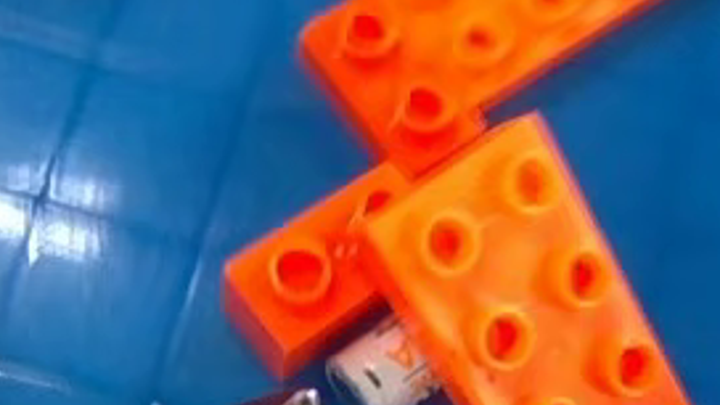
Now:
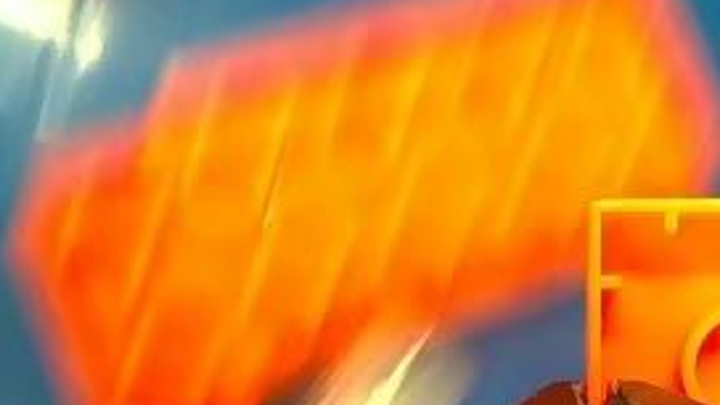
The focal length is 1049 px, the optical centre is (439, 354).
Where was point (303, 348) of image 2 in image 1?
[499, 101]
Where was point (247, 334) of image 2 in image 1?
[464, 96]
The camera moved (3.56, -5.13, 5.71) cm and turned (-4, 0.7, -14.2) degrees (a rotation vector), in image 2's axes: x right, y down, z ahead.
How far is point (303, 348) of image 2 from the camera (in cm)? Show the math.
In image 1: (499, 101)
Lens distortion: small
Without the rotation = (499, 101) rotated by (4, -0.7, 14.2) degrees = (558, 45)
Disparity in y = 45 − 348 = -303 px
Pixels from centre = 45 − 354 = -309 px
Depth = (focal length × move down − pixels from centre × move ahead) / disparity = (1049 × (-5.13) − (-309) × 5.71) / (-303) = (-5381.37 − (-1764.39)) / (-303) = -3616.98 / (-303) = 11.9 cm
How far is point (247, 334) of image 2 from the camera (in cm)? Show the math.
In image 1: (464, 96)
Lens distortion: small
Without the rotation = (464, 96) rotated by (4, -0.7, 14.2) degrees = (525, 31)
Disparity in y = 31 − 334 = -303 px
Pixels from centre = 31 − 354 = -323 px
Depth = (focal length × move down − pixels from centre × move ahead) / disparity = (1049 × (-5.13) − (-323) × 5.71) / (-303) = (-5381.37 − (-1844.33)) / (-303) = -3537.04 / (-303) = 11.7 cm
